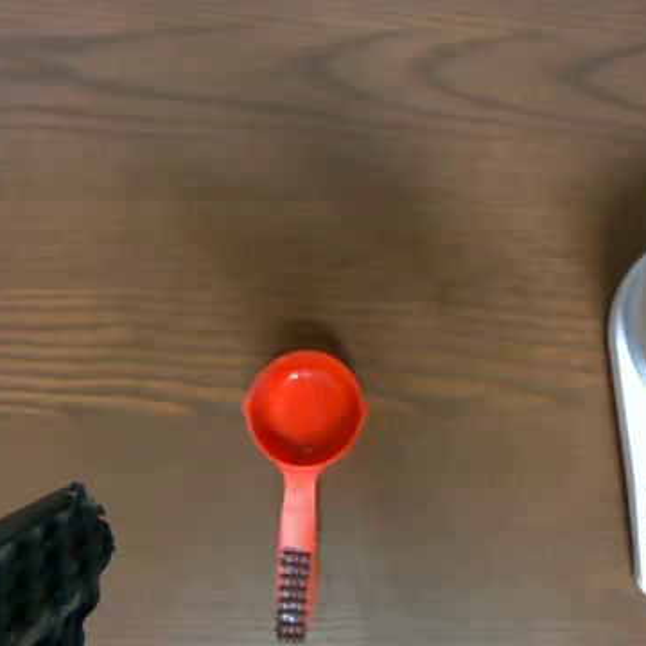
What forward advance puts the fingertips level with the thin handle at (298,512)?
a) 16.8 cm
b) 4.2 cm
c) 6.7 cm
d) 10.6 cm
a
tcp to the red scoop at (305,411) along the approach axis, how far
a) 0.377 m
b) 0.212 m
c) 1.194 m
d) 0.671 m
b
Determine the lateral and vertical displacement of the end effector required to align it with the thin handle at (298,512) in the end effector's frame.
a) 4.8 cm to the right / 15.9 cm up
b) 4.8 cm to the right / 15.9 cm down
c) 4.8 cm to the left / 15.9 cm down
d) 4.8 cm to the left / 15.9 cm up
c
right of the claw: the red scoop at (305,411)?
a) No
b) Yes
a
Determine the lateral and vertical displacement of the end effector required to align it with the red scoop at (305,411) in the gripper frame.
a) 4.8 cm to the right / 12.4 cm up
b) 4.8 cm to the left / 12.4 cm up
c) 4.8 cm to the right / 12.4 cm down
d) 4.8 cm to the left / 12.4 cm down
d
